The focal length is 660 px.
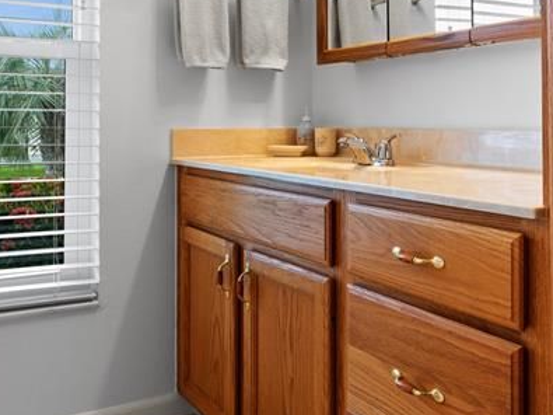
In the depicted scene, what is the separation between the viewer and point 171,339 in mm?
2275

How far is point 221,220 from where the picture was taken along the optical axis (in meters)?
1.90

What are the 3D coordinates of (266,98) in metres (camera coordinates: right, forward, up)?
(-0.04, 2.44, 0.41)

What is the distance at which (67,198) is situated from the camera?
209cm

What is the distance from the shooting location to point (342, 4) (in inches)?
89.6

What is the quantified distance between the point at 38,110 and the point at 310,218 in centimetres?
105

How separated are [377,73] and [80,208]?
1092mm

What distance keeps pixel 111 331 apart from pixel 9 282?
37 cm

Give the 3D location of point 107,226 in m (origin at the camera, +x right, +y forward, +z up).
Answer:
(-0.57, 2.14, -0.06)

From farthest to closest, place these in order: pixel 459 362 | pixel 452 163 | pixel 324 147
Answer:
pixel 324 147 → pixel 452 163 → pixel 459 362

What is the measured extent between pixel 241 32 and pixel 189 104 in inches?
12.0

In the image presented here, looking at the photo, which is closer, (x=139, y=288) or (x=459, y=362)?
(x=459, y=362)

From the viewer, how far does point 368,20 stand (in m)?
2.16

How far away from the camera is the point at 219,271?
191cm

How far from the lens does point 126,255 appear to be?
2178mm

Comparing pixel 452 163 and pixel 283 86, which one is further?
pixel 283 86

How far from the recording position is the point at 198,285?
2.08 metres

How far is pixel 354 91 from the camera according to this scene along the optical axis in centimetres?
234

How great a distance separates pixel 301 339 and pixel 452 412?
0.48 meters

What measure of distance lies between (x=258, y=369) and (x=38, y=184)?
93 cm

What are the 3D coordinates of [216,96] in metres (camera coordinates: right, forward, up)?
(-0.22, 2.32, 0.40)

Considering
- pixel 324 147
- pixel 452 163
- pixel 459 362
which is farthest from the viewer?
pixel 324 147
